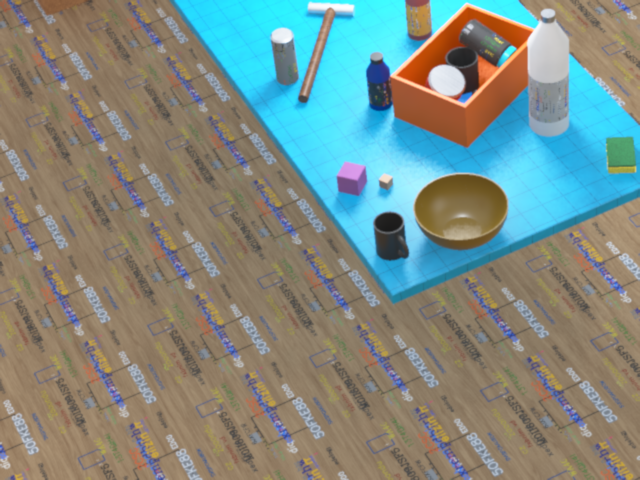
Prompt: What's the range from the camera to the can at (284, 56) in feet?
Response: 13.9

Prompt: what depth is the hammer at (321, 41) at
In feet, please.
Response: 14.3

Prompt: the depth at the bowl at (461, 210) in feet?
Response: 12.9

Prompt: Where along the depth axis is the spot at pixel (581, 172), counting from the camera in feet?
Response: 13.1

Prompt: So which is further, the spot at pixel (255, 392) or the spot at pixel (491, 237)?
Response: spot at pixel (255, 392)

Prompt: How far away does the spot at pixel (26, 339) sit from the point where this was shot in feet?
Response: 16.6

